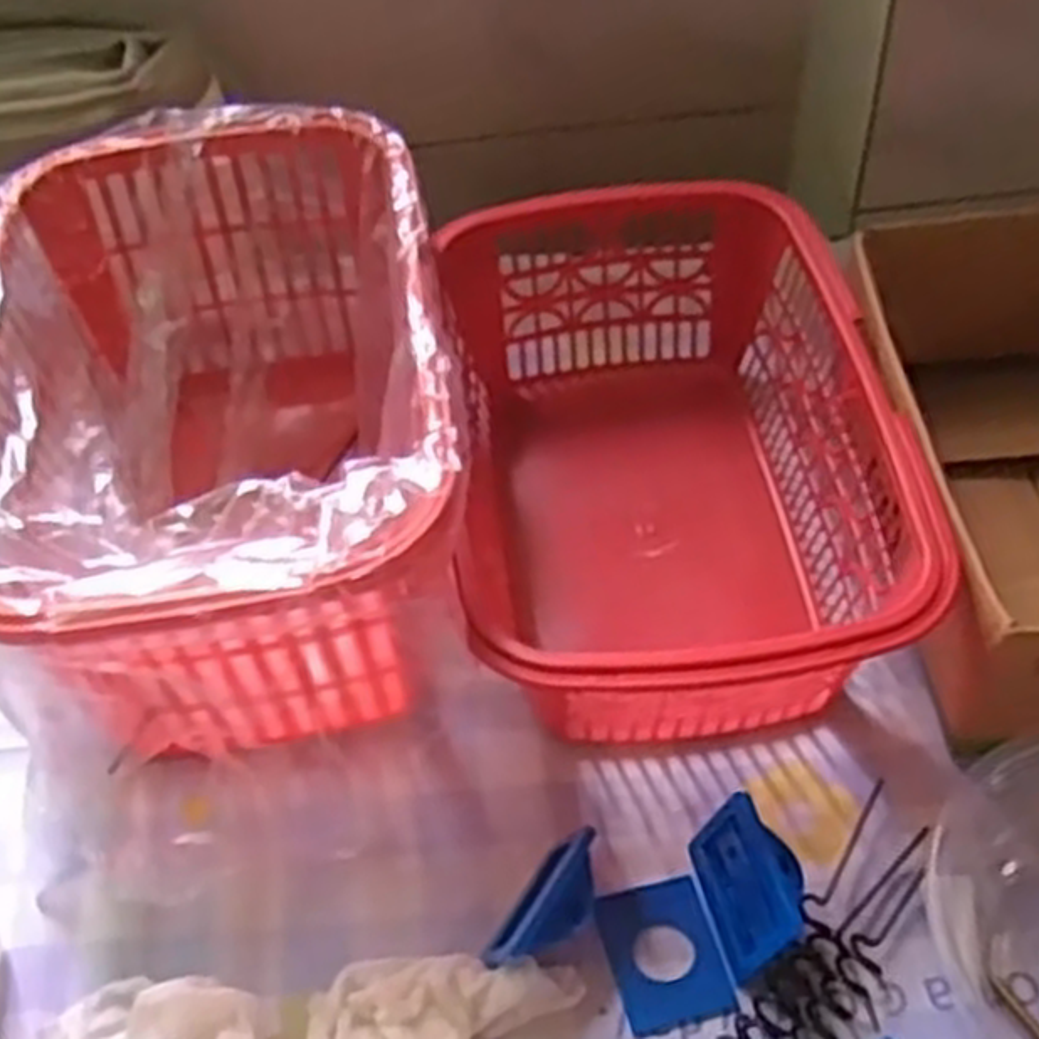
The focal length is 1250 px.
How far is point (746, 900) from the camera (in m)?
0.359
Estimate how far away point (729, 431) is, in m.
0.402
